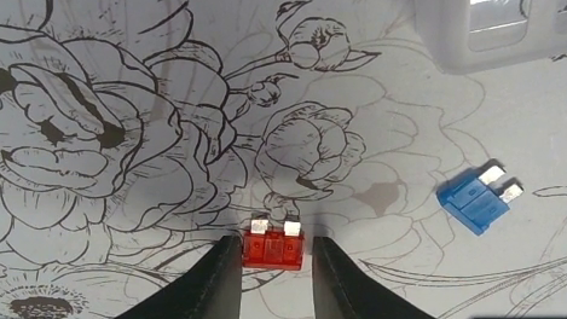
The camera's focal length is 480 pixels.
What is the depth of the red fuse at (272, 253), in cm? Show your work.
True size: about 1.4 cm
Endpoints: (271, 269), (274, 228)
Apparent size = sqrt((274 - 271)^2 + (269 - 228)^2) = 41 px
Depth = focal length * true size / apparent size = 480 * 1.4 / 41 = 16.4 cm
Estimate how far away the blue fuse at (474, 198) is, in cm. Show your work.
True size: about 1.8 cm
Endpoints: (456, 217), (503, 170)
Apparent size = sqrt((503 - 456)^2 + (217 - 170)^2) = 66 px
Depth = focal length * true size / apparent size = 480 * 1.8 / 66 = 13.1 cm
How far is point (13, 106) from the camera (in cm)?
12.1
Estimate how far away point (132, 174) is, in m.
0.135
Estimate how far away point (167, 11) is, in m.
0.106
